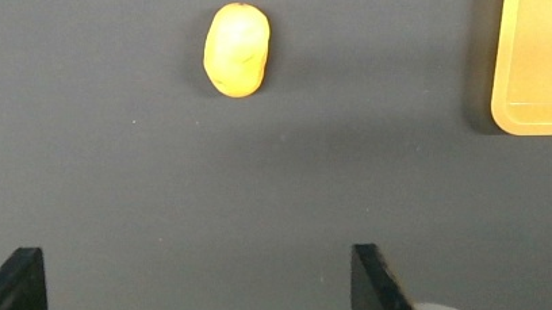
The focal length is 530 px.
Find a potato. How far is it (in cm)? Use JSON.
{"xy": [236, 45], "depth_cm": 47.8}
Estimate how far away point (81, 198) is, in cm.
58.8
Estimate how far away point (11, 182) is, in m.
0.58
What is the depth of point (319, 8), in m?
0.53
